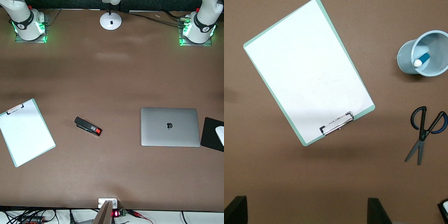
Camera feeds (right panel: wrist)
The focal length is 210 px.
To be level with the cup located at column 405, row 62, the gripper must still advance 31.9 cm.
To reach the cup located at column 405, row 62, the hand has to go right.
